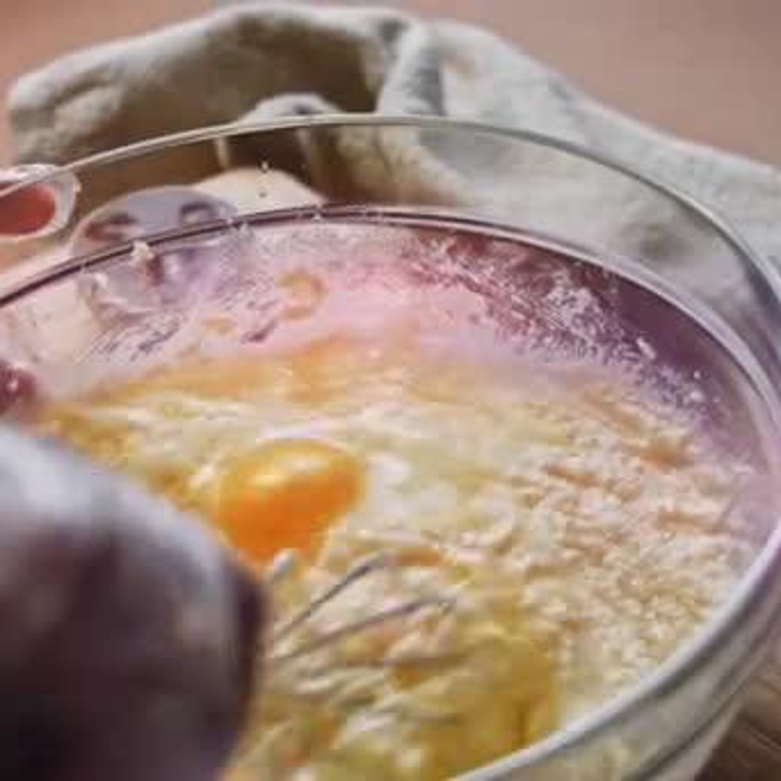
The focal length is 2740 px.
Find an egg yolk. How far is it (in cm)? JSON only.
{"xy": [284, 494], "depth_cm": 68.4}
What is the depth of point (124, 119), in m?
0.932
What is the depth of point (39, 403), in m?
0.765
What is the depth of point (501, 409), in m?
0.728
